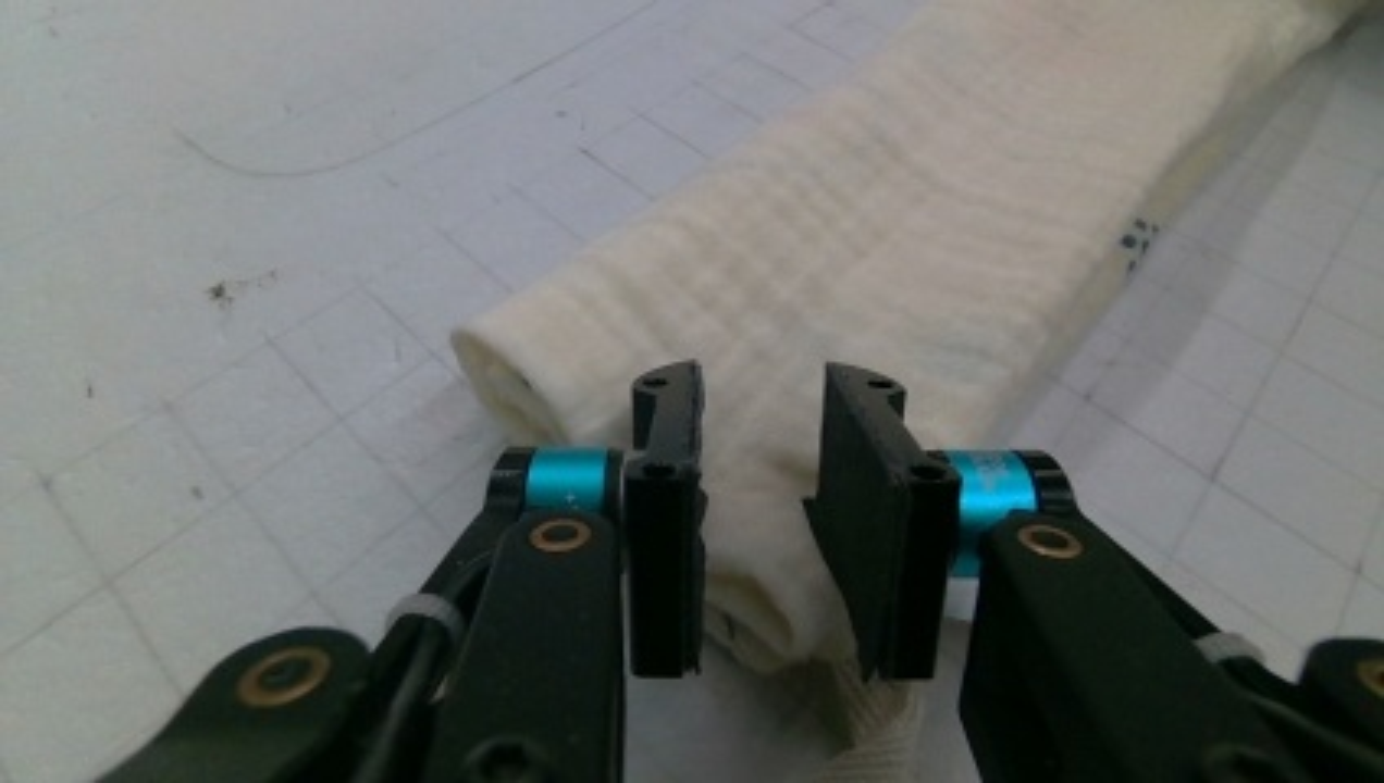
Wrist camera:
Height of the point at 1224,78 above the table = 1.6 cm
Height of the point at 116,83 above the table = 0.0 cm
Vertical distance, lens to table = 10.8 cm
